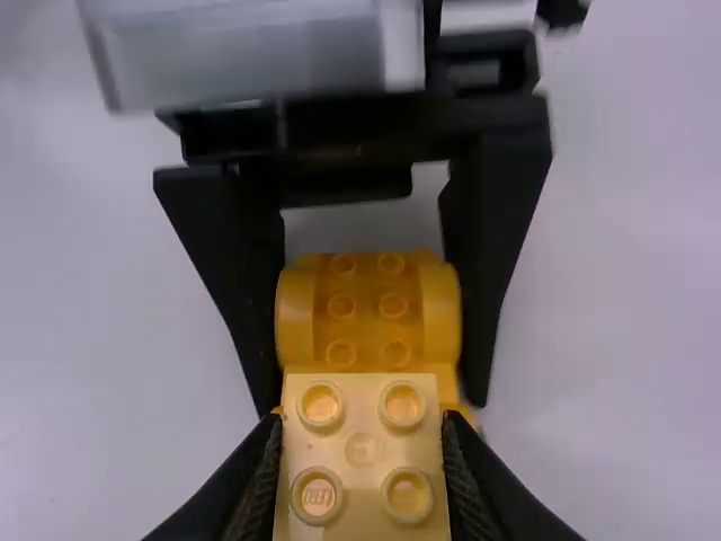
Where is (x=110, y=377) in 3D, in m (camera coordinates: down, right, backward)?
(0.036, -0.089, -0.156)

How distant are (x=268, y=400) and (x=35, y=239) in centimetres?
14.3

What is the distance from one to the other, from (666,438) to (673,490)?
0.01 m

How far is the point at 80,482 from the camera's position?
0.14 m

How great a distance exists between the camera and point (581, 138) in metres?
0.22

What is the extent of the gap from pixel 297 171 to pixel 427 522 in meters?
0.10

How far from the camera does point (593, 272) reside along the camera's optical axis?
0.565 feet

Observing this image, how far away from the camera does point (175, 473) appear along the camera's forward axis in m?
0.14

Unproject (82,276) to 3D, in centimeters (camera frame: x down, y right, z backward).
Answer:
(0.0, -11.5, -18.1)

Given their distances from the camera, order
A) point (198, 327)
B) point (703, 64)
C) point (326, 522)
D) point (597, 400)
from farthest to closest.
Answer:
point (703, 64) > point (198, 327) > point (597, 400) > point (326, 522)

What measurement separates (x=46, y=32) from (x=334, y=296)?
31.7cm

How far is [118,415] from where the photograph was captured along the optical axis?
0.15m

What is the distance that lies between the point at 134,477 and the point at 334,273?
0.295ft

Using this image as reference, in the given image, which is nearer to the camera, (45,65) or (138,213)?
(138,213)

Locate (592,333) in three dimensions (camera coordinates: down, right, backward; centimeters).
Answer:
(2.1, 8.3, -15.8)

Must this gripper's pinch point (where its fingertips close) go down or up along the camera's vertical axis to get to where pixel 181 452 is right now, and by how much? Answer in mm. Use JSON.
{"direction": "down", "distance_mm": 22}

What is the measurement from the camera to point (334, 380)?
9.6 centimetres

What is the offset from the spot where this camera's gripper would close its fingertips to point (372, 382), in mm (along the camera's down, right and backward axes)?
(-12, 2, -1)

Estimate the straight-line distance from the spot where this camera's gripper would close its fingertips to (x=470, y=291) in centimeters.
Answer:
5.2

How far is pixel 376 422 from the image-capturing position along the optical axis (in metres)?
0.09

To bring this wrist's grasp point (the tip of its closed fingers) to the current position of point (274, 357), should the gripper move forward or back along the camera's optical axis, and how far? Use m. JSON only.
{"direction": "forward", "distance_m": 0.034}

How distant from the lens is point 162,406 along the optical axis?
0.489 ft

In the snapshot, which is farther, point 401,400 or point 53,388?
point 53,388

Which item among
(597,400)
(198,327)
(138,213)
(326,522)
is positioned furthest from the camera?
(138,213)

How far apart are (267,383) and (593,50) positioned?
266 millimetres

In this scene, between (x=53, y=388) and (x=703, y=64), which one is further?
(x=703, y=64)

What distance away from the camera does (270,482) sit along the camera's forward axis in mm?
80
